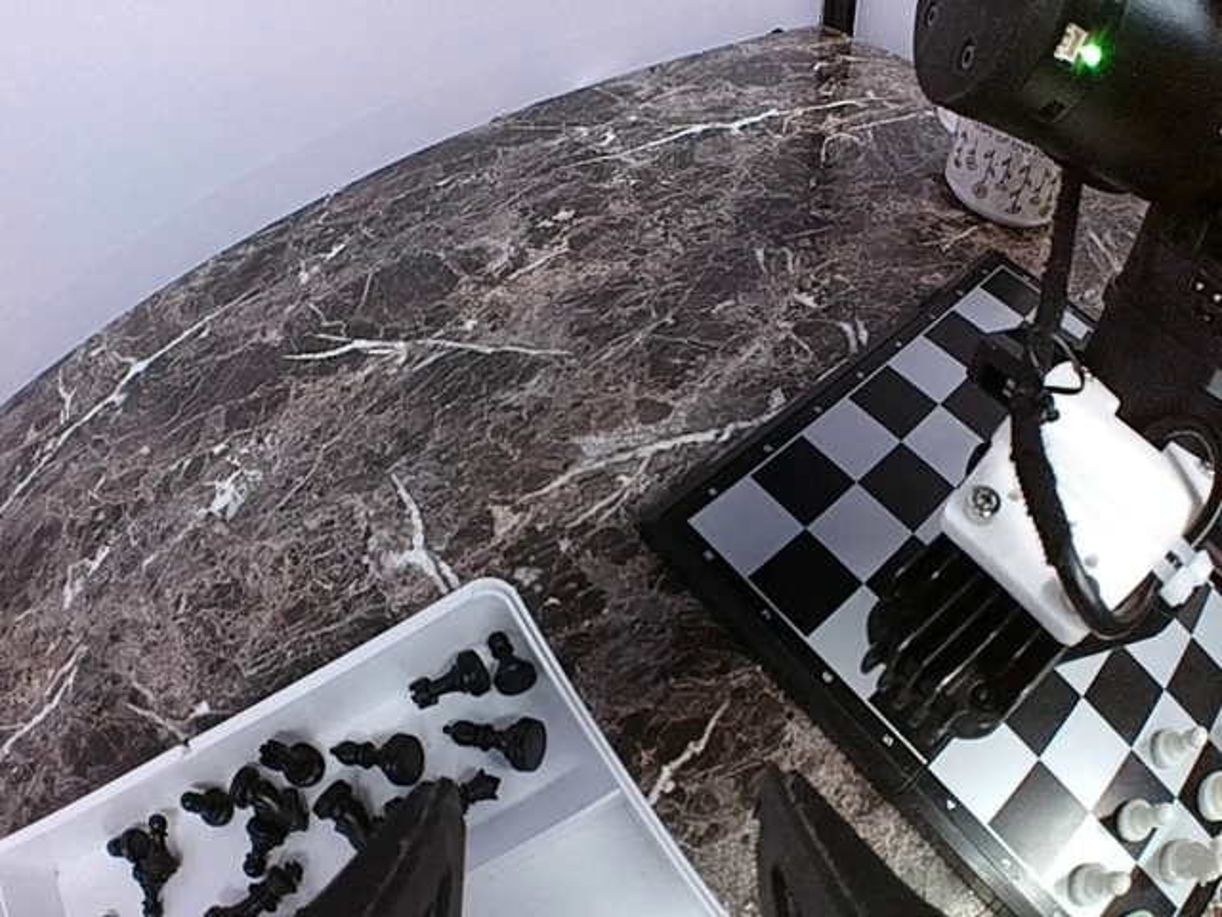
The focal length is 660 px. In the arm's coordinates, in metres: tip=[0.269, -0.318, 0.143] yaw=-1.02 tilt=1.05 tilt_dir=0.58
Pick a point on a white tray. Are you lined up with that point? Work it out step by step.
White tray: pixel (569, 841)
Where the gripper would land if lowered straight down: (632, 844)
Gap right in the image ~ -0.021 m
Gap up in the image ~ 0.001 m
Image right, in the arm's axes = (cos(yaw), sin(yaw)) = (cos(-1.02), sin(-1.02)) = (0.523, -0.852)
Image up, in the arm's axes = (-sin(yaw), cos(yaw)) = (0.852, 0.523)
Move = gap right * image right + gap up * image up = -0.021 * (0.523, -0.852) + 0.001 * (0.852, 0.523) = (-0.010, 0.018) m
New position = tip + move = (0.269, -0.318) + (-0.010, 0.018) = (0.259, -0.300) m
Distance to move = sqrt((-0.010)**2 + 0.018**2) = 0.021 m
Lined up (within 0.02 m)? 0.021 >= 0.02, so no
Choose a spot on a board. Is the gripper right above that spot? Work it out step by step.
Board: pixel (787, 533)
Where the gripper would land if lowered straight down: (632, 844)
Gap right in the image ~ 0.063 m
Gap up in the image ~ 0.109 m
Image right, in the arm's axes = (cos(yaw), sin(yaw)) = (cos(-1.02), sin(-1.02)) = (0.523, -0.852)
Image up, in the arm's axes = (-sin(yaw), cos(yaw)) = (0.852, 0.523)
Move = gap right * image right + gap up * image up = 0.063 * (0.523, -0.852) + 0.109 * (0.852, 0.523) = (0.126, 0.003) m
New position = tip + move = (0.269, -0.318) + (0.126, 0.003) = (0.395, -0.315) m
Distance to move = sqrt(0.126**2 + 0.003**2) = 0.126 m
Lined up (within 0.02 m)? 0.126 >= 0.02, so no
